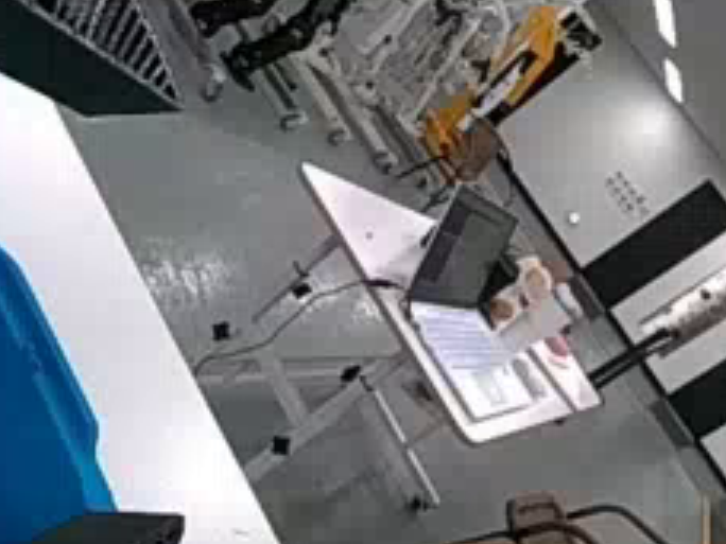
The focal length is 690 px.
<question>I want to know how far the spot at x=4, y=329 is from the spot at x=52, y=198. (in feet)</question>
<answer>0.8 ft</answer>
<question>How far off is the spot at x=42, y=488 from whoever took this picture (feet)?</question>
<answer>1.1 ft</answer>
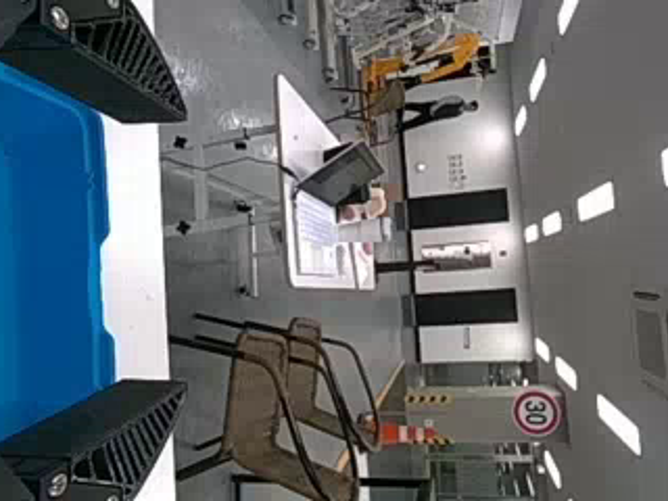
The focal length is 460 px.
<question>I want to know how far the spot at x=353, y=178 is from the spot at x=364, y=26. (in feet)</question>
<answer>15.2 ft</answer>
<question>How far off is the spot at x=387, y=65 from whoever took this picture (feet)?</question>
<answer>20.9 ft</answer>
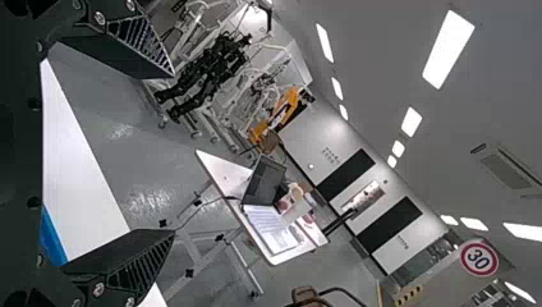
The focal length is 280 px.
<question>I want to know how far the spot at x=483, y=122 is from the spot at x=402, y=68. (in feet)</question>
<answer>4.1 ft</answer>
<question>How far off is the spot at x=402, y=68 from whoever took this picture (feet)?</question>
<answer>12.7 ft</answer>
